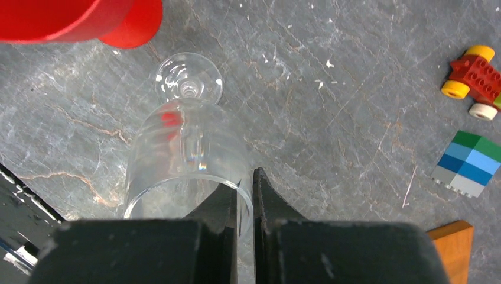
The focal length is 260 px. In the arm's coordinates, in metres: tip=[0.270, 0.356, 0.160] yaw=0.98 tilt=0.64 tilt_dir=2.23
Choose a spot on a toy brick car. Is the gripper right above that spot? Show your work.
Toy brick car: at (474, 80)
Where the gripper would land: (217, 122)
Offset right in the picture ~ 0.309 m
Offset up in the picture ~ 0.044 m
Picture right, in the arm's axes = (cos(yaw), sin(yaw)) = (cos(0.98), sin(0.98)) = (0.557, 0.830)
Picture up, in the arm's axes = (-sin(yaw), cos(yaw)) = (-0.830, 0.557)
Move = offset right * picture right + offset up * picture up = 0.309 * (0.557, 0.830) + 0.044 * (-0.830, 0.557) = (0.136, 0.281) m
Goal = tip + move = (0.270, 0.356) + (0.136, 0.281) = (0.406, 0.637) m
Distance to move = sqrt(0.136**2 + 0.281**2) = 0.312 m
Lined up (within 0.02 m)? 0.312 >= 0.02, so no
